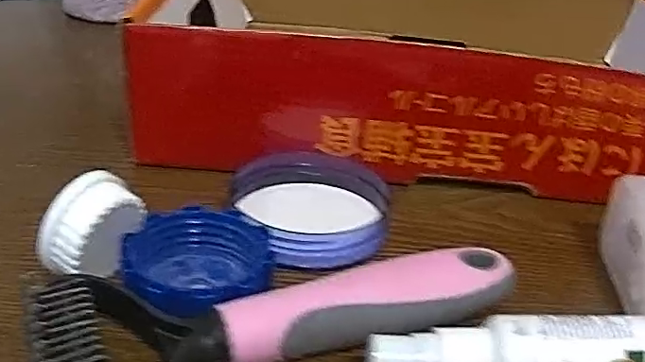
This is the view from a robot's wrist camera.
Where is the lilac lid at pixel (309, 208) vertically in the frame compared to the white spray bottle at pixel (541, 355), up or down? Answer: Up
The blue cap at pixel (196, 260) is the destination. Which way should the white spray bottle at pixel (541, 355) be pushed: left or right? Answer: Left
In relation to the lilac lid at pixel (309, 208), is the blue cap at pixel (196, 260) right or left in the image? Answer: Left
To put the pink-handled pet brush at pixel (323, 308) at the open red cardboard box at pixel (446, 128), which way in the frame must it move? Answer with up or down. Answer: Up
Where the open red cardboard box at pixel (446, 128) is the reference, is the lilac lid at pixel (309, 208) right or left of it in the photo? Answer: Left
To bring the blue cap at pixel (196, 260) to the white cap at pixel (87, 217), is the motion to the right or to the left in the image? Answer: Left
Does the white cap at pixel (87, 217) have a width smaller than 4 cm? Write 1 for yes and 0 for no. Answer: 1
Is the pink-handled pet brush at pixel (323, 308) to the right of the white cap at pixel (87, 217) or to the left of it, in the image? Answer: Right
